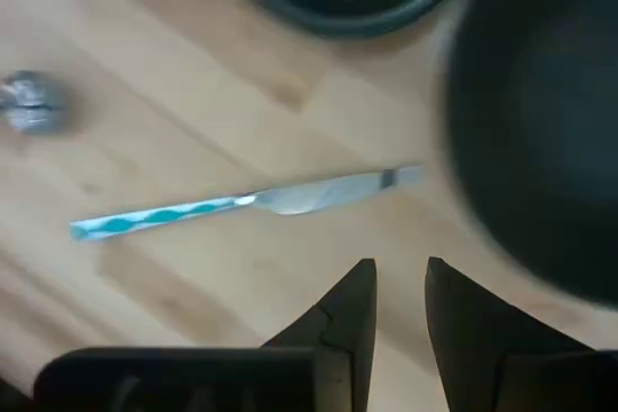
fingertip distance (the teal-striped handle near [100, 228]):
226mm
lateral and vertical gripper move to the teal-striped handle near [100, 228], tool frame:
left: 184mm, down: 41mm
